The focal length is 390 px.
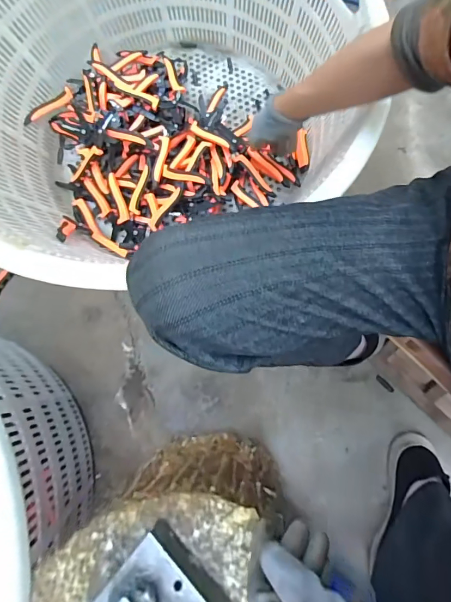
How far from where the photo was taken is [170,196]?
697 millimetres

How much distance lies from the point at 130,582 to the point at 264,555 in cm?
10.7

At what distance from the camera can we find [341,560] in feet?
2.30

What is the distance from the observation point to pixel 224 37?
2.381 feet

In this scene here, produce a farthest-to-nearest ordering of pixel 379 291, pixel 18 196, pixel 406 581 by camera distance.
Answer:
1. pixel 18 196
2. pixel 406 581
3. pixel 379 291

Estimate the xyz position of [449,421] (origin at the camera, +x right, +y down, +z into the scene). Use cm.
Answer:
(37.7, 17.8, 67.1)

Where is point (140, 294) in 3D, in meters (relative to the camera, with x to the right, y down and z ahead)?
(-0.060, -0.014, 0.310)

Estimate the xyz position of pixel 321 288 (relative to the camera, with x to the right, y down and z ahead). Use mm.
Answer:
(83, -18, 323)

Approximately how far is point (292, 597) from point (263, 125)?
0.49m

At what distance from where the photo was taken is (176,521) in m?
0.41

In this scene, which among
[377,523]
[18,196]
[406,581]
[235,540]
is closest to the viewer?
[235,540]

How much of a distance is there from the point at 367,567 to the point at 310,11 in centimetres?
89.5

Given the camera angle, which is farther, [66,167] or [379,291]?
[66,167]

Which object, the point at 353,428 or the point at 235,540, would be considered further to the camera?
the point at 353,428

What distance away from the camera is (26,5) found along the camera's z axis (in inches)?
22.97

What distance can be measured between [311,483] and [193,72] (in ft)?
2.68

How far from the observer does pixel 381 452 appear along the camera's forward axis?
2.330 feet

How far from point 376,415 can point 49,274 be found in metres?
0.57

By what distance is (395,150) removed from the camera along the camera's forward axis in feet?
2.41

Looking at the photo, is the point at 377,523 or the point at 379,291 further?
the point at 377,523

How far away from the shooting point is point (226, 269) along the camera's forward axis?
30.0 cm

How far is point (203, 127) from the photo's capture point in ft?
2.25

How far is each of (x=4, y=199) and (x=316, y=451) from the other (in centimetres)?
62.0
